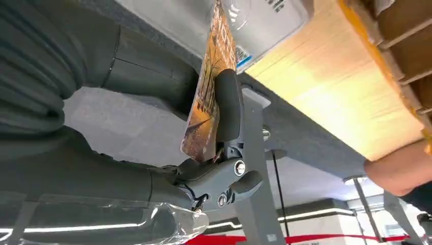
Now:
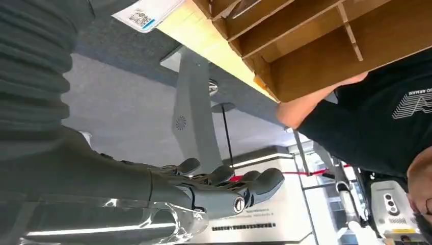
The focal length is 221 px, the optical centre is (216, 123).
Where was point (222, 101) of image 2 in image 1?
[273, 148]
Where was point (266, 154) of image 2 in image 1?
[321, 208]
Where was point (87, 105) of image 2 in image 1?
[140, 148]
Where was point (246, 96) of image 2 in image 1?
[300, 143]
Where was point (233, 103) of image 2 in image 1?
[285, 150]
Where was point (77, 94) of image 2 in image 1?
[133, 137]
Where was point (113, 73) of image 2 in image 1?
[167, 118]
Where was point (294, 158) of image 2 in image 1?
[355, 215]
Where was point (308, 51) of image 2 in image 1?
out of view
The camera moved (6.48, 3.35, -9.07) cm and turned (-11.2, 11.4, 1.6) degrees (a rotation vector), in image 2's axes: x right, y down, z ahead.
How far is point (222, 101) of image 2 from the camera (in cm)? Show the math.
In image 1: (273, 148)
Lens distortion: small
Without the rotation = (273, 148) rotated by (11.2, -11.4, -1.6) degrees = (228, 103)
Disparity in x = 228 - 222 = 6 px, too small to triangulate
Depth ≈ 243.9 cm
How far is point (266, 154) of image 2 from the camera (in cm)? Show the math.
In image 1: (321, 208)
Lens distortion: small
Without the rotation = (321, 208) rotated by (11.2, -11.4, -1.6) degrees = (269, 155)
Disparity in x = 269 - 266 = 3 px, too small to triangulate
Depth ≈ 538.3 cm
